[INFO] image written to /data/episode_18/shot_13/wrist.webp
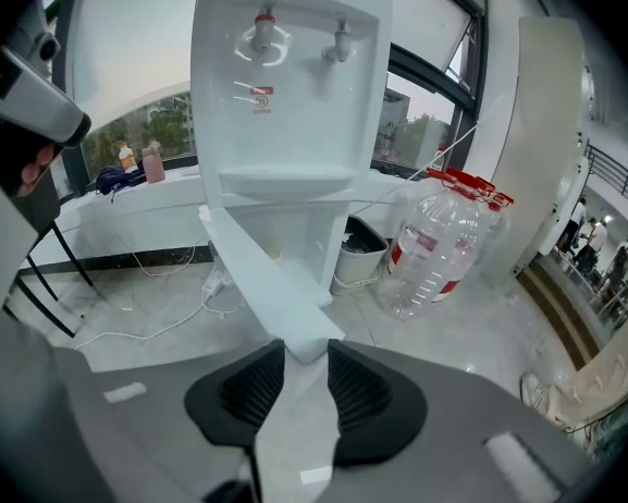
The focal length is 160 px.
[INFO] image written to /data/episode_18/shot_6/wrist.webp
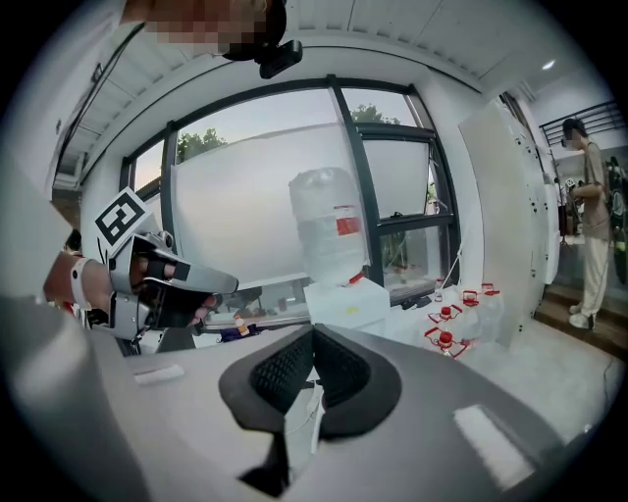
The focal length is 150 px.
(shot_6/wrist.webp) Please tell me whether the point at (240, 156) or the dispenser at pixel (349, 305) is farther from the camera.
point at (240, 156)
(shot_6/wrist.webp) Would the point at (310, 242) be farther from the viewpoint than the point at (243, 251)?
no
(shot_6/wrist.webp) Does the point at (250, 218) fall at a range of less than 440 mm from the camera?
no
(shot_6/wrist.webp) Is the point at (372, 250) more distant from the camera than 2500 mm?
no
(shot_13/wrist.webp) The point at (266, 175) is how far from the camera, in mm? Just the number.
218
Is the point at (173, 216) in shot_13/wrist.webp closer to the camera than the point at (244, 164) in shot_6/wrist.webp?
yes
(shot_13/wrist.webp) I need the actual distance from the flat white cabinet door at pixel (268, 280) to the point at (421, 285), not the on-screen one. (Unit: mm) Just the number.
491
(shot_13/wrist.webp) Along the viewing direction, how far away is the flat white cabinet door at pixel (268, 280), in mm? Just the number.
143
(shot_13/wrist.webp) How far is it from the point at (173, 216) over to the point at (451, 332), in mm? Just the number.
1211
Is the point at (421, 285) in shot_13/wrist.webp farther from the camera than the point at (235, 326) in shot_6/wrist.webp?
no
